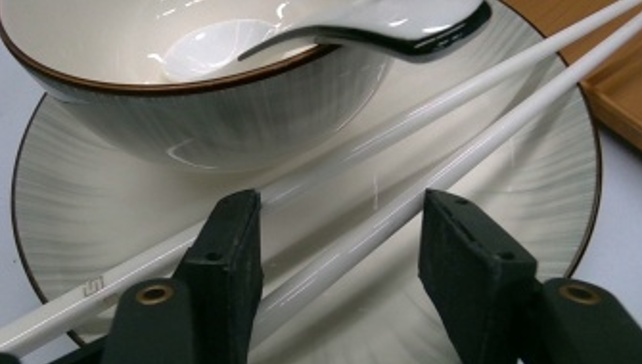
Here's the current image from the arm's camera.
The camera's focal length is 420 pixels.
At which pixel can you see a plate, and how far away, in centimeters? Write 'can't see it' for anything that's not in the picture. -> (552, 211), 12 centimetres
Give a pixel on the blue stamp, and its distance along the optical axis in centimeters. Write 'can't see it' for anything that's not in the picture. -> can't see it
